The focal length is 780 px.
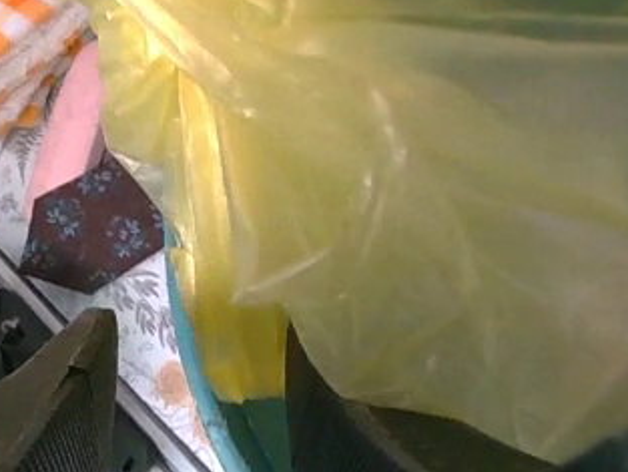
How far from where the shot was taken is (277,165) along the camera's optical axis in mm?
127

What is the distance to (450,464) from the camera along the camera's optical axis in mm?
78

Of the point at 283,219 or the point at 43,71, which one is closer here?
the point at 283,219

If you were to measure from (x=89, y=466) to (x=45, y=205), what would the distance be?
0.48 metres

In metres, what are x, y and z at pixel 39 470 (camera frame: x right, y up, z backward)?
(-0.029, -0.025, -0.079)

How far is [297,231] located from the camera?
0.413 feet

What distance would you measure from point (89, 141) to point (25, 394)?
49.6 centimetres

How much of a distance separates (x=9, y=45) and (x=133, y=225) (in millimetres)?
176

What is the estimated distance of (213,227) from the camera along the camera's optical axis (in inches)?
5.32

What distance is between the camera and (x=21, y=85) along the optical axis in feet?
1.95

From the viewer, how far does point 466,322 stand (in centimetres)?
12.2

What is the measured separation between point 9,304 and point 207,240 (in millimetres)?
496

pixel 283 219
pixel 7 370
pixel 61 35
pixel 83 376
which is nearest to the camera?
pixel 83 376

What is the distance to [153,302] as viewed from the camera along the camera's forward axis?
537 millimetres

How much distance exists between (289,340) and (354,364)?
2.3 cm

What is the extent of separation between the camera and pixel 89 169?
0.56m

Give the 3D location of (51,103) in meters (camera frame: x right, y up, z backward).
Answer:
(-0.222, 0.112, -0.636)

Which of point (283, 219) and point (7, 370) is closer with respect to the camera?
point (283, 219)

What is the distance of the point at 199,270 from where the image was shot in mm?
138

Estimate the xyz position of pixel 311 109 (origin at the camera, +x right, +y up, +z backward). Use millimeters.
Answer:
(-1, 20, -125)

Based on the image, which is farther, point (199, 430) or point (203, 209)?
point (199, 430)

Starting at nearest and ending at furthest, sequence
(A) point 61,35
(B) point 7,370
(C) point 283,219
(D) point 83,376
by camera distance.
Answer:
(D) point 83,376 → (C) point 283,219 → (B) point 7,370 → (A) point 61,35

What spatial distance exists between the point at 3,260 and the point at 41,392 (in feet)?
1.83
